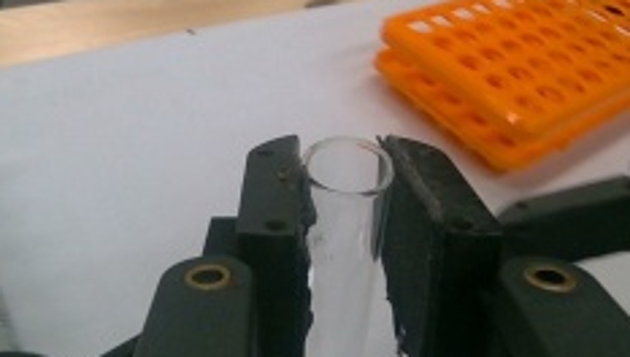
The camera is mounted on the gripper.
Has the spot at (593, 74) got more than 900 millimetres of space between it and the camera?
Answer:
No
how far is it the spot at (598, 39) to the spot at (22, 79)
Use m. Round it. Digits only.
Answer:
0.38
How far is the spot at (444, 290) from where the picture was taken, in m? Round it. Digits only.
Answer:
0.08
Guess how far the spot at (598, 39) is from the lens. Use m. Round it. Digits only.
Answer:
0.42
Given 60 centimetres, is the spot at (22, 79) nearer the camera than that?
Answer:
Yes
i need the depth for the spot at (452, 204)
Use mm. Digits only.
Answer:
86
